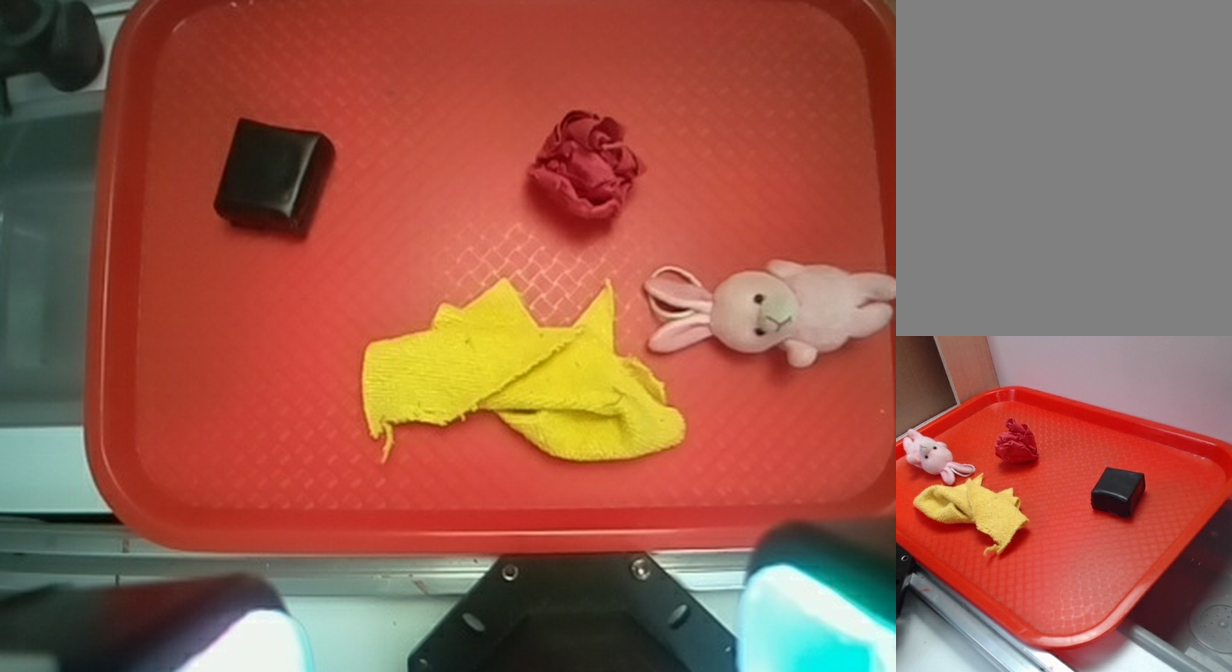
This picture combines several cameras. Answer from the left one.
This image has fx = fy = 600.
Checking: how far is the red tray at <525, 503> from my camera right now? Measure in millimeters. Digits only.
280

The black box at <272, 175>: how wide? Measure in millimeters. Digits only.
44

How far away does the black box at <272, 175> sit from the point where this was shot? Measure in millimeters. Digits only.
264

